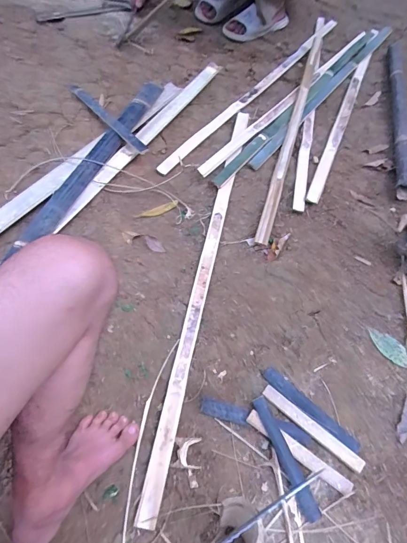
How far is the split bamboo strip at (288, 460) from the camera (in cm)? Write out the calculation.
Opposite edges: (257, 398), (315, 521)
True span: about 24.4 cm
Apparent span = sqrt((315 - 257)^2 + (521 - 398)^2) = 136 px
Focal length: about 360 px
Distance = focal length * true span / apparent span = 360 * 24.4 / 136 = 64.6 cm
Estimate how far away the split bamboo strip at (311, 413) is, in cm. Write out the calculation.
Opposite edges: (263, 370), (360, 447)
True span: about 23.7 cm
Apparent span = sqrt((360 - 263)^2 + (447 - 370)^2) = 124 px
Distance = focal length * true span / apparent span = 360 * 23.7 / 124 = 68.8 cm
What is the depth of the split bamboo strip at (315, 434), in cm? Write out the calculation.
Opposite edges: (264, 389), (362, 469)
True span: about 23.7 cm
Apparent span = sqrt((362 - 264)^2 + (469 - 389)^2) = 127 px
Distance = focal length * true span / apparent span = 360 * 23.7 / 127 = 67.2 cm
